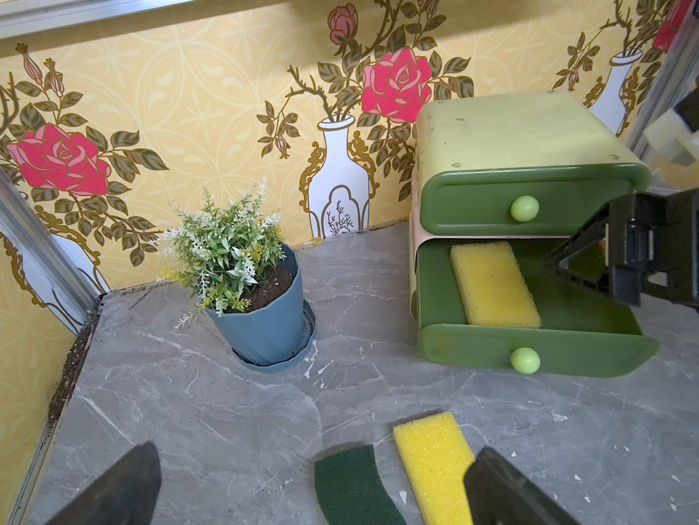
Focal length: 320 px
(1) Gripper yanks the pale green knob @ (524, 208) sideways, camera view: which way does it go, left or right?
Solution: left
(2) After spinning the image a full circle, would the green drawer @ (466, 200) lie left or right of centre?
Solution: right
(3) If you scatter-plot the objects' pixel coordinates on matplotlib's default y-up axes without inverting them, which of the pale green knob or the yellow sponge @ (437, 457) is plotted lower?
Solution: the pale green knob
